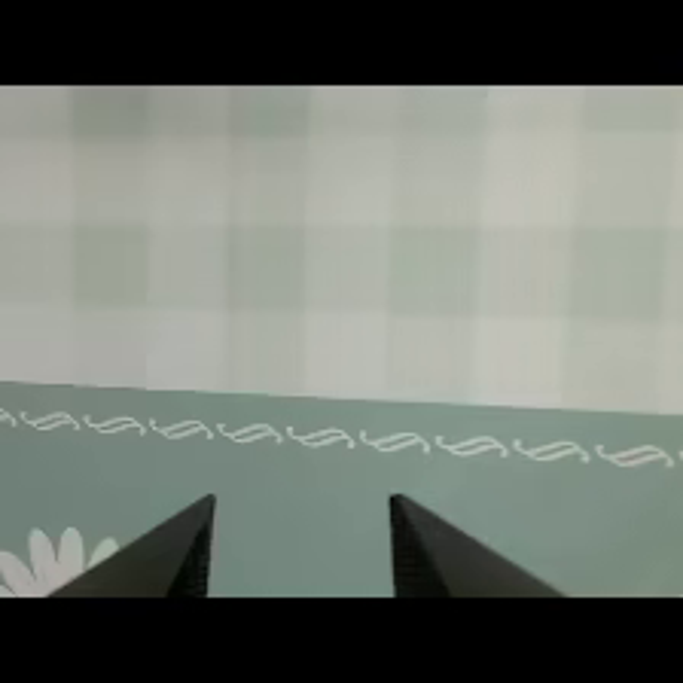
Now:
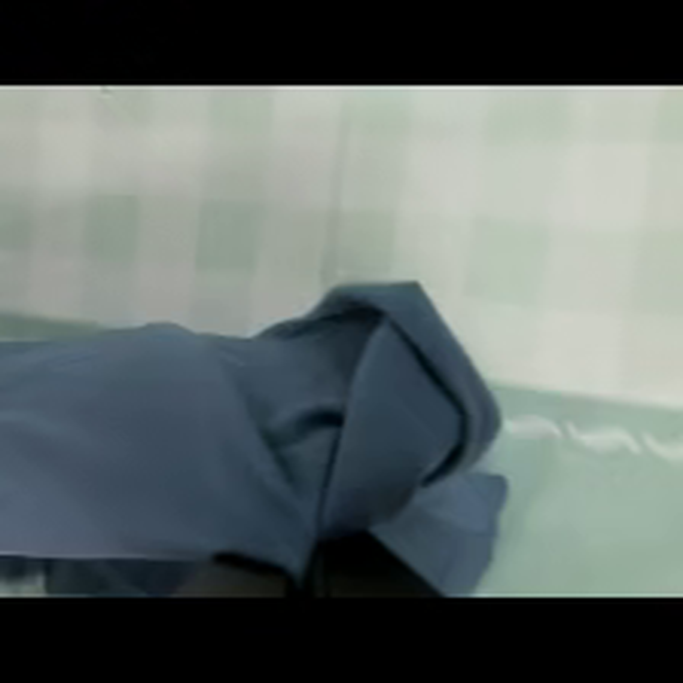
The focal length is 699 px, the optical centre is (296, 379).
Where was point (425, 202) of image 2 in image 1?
[342, 216]
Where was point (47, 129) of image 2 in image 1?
out of view
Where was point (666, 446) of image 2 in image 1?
[623, 459]
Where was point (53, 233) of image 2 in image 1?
out of view
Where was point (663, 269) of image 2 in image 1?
[597, 272]
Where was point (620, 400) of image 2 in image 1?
[570, 414]
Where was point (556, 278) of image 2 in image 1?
[490, 289]
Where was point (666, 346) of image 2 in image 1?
[609, 351]
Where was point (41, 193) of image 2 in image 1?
out of view
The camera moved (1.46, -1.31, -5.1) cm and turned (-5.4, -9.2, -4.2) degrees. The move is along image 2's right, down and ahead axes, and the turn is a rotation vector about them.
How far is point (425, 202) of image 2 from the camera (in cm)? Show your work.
In image 1: (342, 216)
Lens distortion: small
Corrected for the turn = (342, 216) rotated by (5.4, 9.2, 4.2) degrees = (475, 148)
Shift in y = 148 − 202 = -54 px
Pixels from centre = 148 − 379 = -231 px
Depth = (focal length × move down − pixels from centre × move ahead) ÷ shift = (699 × (-1.31) − (-231) × (-5.1)) ÷ (-54) = (-915.69 − 1178.1) ÷ (-54) = -2093.79 ÷ (-54) = 38.8 cm
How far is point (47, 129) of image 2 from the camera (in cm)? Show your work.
In image 1: out of view, so can't triangulate
Estimated depth ≈ 46.2 cm
